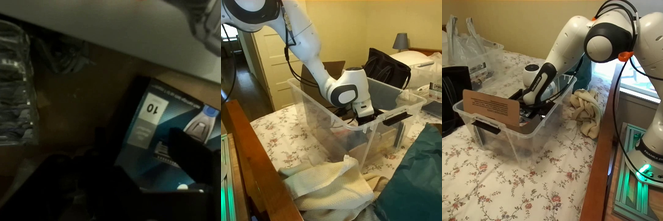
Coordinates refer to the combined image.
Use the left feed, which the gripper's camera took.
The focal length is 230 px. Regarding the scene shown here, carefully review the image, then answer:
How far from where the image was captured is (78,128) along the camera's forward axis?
6.69 inches

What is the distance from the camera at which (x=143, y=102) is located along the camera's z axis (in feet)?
0.47

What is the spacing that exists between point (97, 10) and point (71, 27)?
0.01 m

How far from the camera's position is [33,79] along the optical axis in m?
0.14

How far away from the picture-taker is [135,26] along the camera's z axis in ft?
0.35

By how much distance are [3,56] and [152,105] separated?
0.301 ft

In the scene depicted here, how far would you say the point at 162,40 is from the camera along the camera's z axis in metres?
0.11

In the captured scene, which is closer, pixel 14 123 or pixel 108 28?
pixel 108 28

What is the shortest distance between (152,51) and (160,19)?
1.5 centimetres

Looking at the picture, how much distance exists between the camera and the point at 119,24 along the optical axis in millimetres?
106

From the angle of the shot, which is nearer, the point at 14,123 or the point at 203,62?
the point at 203,62

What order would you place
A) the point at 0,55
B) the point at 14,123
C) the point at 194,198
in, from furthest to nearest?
the point at 14,123
the point at 0,55
the point at 194,198

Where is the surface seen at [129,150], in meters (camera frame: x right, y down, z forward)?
(0.013, 0.028, 0.157)

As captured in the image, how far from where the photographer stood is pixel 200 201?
0.09 metres

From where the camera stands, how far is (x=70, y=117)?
164mm

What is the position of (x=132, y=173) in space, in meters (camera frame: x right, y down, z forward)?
(0.016, 0.046, 0.165)
